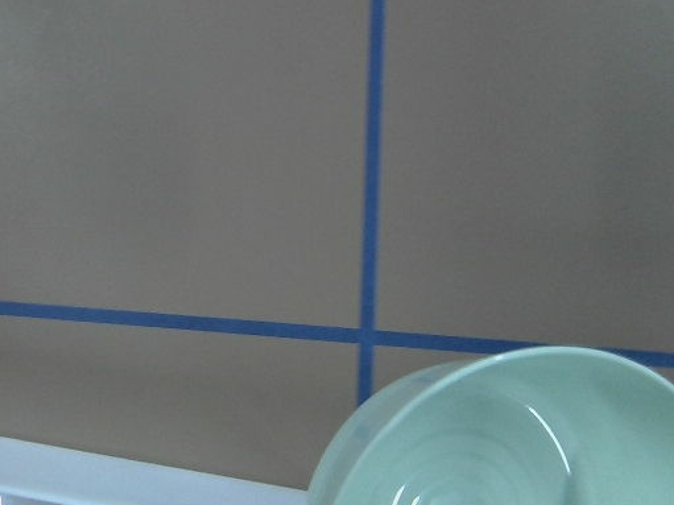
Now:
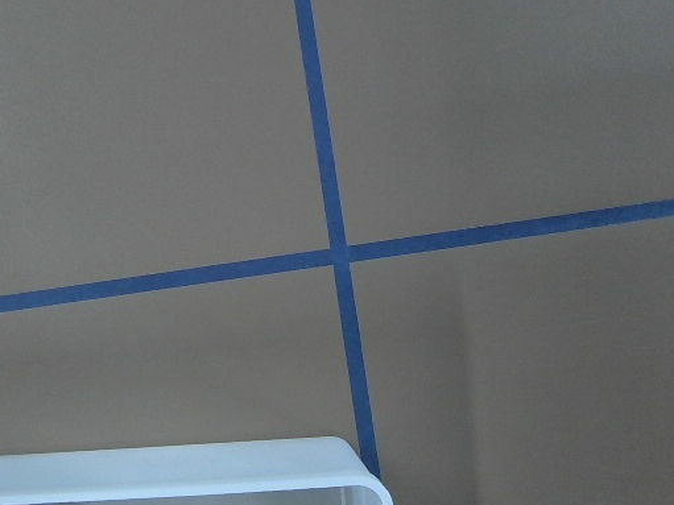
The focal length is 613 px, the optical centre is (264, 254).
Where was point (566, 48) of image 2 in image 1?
[610, 196]
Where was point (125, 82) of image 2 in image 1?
[210, 143]
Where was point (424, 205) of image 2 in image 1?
[450, 308]
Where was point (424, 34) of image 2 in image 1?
[483, 157]
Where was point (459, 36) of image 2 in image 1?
[515, 165]
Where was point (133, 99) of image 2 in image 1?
[214, 159]
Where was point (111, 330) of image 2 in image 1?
[152, 356]
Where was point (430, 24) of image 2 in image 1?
[491, 148]
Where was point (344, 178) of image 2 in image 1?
[384, 269]
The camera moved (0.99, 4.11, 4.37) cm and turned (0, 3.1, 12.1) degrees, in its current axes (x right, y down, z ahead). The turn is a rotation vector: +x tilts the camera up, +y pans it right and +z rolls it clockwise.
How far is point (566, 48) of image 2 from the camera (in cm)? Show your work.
Match in image 1: (610, 196)
Lens distortion: small
Corrected for the turn = (610, 196) rotated by (0, -3.1, -12.1) degrees = (549, 132)
Disparity in y = 132 - 48 = 84 px
Pixels from centre = 132 - 254 = -122 px
Depth = (focal length × move down - pixels from centre × move ahead) / disparity = (613 × 4.11 - (-122) × 4.37) / 84 = (2519.43 - (-533.14)) / 84 = 3052.57 / 84 = 36.3 cm
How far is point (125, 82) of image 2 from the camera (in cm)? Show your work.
Match in image 1: (210, 143)
Lens distortion: small
Corrected for the turn = (210, 143) rotated by (0, -3.1, -12.1) degrees = (154, 160)
Disparity in y = 160 - 82 = 78 px
Pixels from centre = 160 - 254 = -94 px
Depth = (focal length × move down - pixels from centre × move ahead) / disparity = (613 × 4.11 - (-94) × 4.37) / 78 = (2519.43 - (-410.78)) / 78 = 2930.21 / 78 = 37.6 cm
